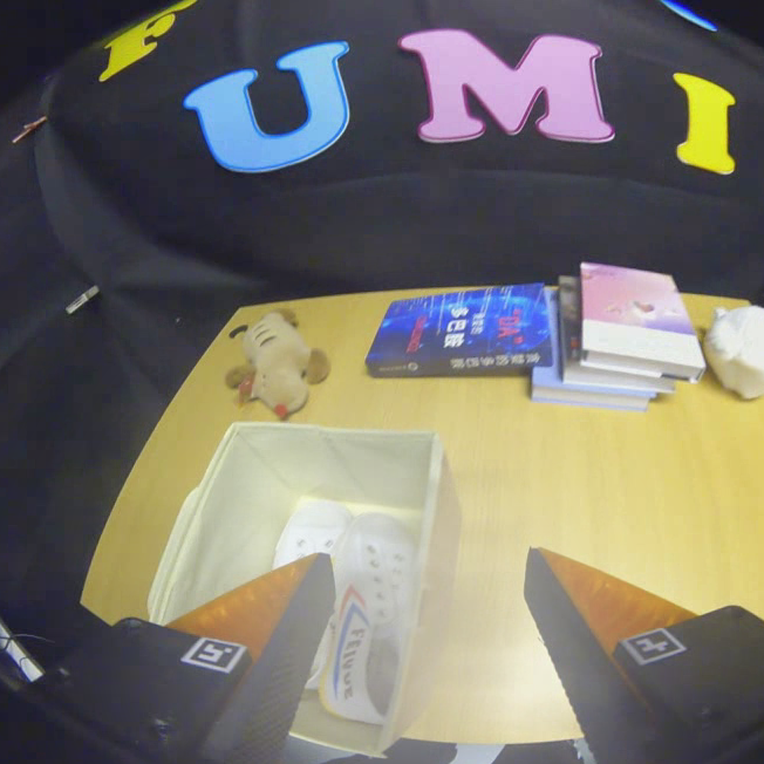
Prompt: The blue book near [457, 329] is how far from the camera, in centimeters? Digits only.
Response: 53.7

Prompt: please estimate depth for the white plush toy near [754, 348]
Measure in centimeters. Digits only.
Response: 38.1

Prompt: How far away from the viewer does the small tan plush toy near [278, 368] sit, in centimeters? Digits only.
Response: 54.6

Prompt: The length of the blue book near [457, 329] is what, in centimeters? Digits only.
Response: 26.3

